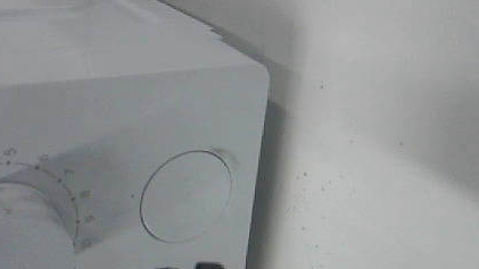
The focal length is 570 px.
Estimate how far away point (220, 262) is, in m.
0.21
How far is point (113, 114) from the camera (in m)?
0.17
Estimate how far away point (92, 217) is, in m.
0.18
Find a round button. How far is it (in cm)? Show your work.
Position in the image: (186, 195)
Edge pixels: (149, 232), (221, 160)
Size in pixels = √((221 − 149)² + (232 − 160)²) = 102 px
Physical size ≈ 3.4 cm
Distance = focal length × physical size ÷ size in pixels = 570 × 3.4 ÷ 102 = 19.0 cm
